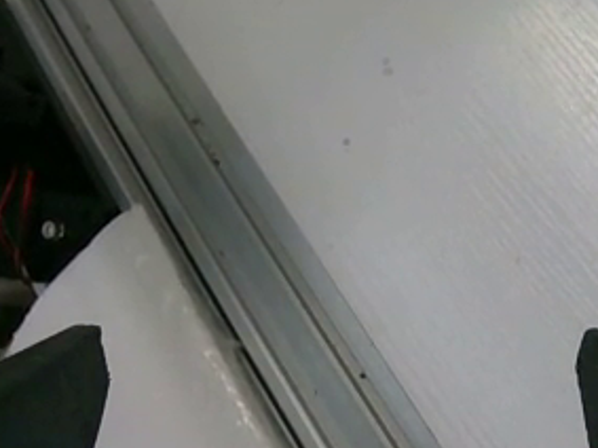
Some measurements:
How far is pixel (x=53, y=275) from where the picture was taken (millimetres)? -> 482
How far is pixel (x=375, y=415) from where the picture was taken (millimetres)? -> 374
How far is pixel (x=248, y=227) from where the picture was taken (millimetres)? -> 432
